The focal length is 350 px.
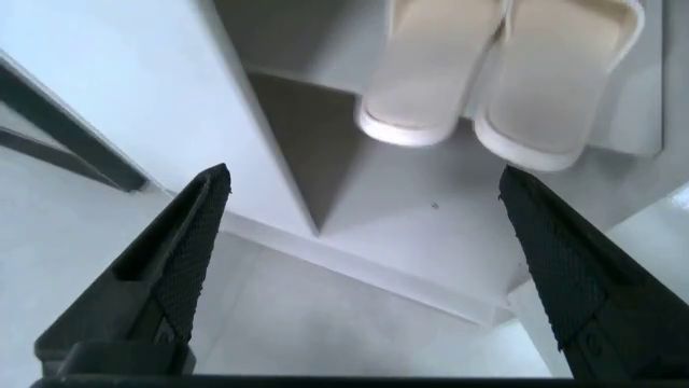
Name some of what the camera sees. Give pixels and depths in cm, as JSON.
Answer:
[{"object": "slippers", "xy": [545, 88], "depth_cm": 20.6}]

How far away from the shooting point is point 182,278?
0.08m

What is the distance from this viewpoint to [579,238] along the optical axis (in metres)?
0.09

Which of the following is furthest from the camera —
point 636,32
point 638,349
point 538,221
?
point 636,32

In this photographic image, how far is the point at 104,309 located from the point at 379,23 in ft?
0.82

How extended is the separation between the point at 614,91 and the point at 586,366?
0.21 meters

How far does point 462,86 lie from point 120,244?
0.64 m

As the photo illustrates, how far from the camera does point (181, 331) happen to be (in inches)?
3.32

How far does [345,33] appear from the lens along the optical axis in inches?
10.12

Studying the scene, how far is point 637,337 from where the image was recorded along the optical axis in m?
0.07

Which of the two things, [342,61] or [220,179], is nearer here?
[220,179]

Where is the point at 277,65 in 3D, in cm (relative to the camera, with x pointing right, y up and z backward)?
(-4.7, 9.5, -26.1)

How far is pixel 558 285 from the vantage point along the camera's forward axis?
88 mm

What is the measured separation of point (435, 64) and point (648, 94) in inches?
5.39

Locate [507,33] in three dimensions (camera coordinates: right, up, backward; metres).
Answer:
(0.108, 0.102, -0.224)

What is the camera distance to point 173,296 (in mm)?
79

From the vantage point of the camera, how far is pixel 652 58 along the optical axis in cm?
22.4

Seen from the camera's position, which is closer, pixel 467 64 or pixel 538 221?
pixel 538 221
